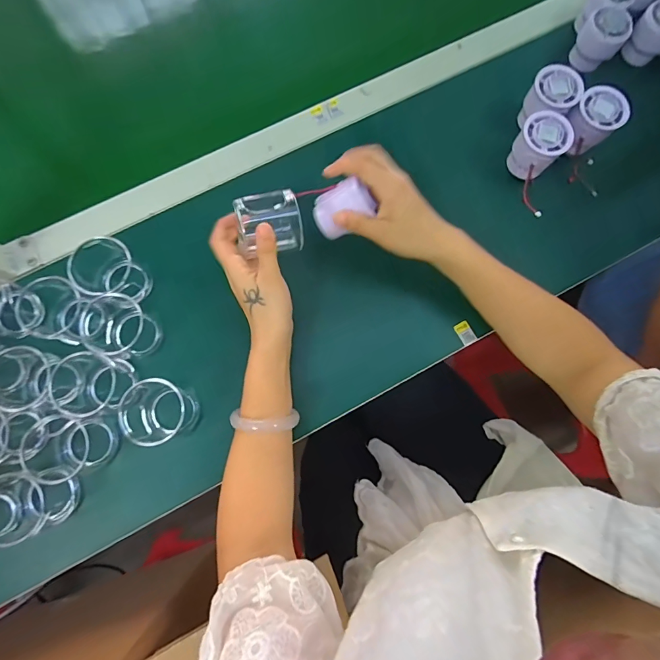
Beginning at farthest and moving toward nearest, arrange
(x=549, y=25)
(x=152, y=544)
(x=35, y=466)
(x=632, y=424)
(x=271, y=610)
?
1. (x=152, y=544)
2. (x=549, y=25)
3. (x=35, y=466)
4. (x=632, y=424)
5. (x=271, y=610)

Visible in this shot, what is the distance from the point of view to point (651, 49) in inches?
18.52

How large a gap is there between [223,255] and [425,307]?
0.223 m

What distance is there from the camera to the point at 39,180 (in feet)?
2.565

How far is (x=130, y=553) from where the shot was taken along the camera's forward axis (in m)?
1.082

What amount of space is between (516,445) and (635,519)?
23.2 cm

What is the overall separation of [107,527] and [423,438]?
1.292 feet

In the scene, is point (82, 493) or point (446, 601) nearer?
point (446, 601)

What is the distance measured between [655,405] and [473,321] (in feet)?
0.569

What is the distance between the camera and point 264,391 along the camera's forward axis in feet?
1.205

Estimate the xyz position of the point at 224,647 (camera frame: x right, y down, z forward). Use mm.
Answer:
(-69, 209, 261)

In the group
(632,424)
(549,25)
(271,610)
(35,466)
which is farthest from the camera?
(549,25)

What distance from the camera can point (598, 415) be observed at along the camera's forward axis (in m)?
0.341

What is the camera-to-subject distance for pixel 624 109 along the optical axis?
43.3 cm

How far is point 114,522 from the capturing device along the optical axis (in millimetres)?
425

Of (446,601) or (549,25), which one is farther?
(549,25)

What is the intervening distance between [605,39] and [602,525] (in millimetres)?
525

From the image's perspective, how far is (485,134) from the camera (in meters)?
0.501

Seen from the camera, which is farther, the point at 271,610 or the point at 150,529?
the point at 150,529

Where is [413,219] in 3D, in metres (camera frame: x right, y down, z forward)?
(0.079, -0.104, 0.374)

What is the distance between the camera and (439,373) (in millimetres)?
542

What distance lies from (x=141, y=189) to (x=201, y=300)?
0.454 feet

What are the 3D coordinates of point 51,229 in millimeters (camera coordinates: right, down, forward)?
(-311, -112, 443)
